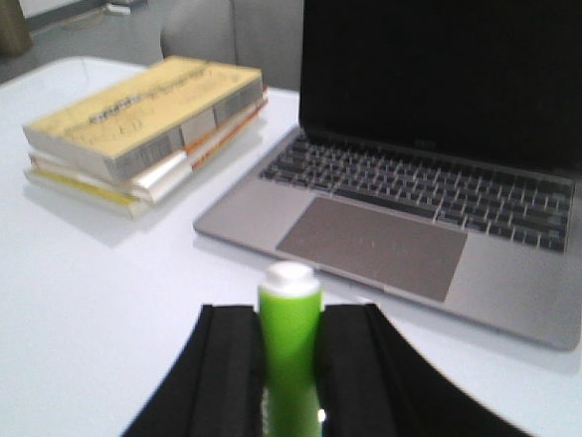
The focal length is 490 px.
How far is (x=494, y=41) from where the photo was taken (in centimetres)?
44.2

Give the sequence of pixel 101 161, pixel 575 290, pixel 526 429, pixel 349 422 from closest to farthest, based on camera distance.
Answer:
pixel 349 422, pixel 526 429, pixel 575 290, pixel 101 161

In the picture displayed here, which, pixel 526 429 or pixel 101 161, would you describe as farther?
pixel 101 161

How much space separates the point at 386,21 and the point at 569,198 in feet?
0.766

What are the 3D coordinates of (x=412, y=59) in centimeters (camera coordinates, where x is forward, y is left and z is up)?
(48.0, -11.8, 15.5)

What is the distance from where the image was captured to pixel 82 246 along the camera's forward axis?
431 millimetres

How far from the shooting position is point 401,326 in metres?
0.347

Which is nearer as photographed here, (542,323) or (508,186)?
(542,323)

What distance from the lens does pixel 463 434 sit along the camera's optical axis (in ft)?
0.231

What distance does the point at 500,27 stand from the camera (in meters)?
0.435

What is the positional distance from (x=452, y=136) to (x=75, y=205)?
38.1cm

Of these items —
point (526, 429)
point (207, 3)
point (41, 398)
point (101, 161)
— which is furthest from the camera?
point (207, 3)

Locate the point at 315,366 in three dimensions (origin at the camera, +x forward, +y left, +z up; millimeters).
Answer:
(108, -5, -32)

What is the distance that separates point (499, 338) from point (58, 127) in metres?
0.428

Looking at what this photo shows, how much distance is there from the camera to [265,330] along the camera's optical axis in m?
0.108

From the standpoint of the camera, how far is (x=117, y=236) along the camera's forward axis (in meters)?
0.440

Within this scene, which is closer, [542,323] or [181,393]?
[181,393]

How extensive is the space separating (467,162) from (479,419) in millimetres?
449

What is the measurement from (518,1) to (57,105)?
572 mm

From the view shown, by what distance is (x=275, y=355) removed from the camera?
0.356 ft

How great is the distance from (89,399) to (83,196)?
0.228 meters

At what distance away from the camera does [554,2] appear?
410 millimetres

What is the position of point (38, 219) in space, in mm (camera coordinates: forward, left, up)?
(466, 241, -1)
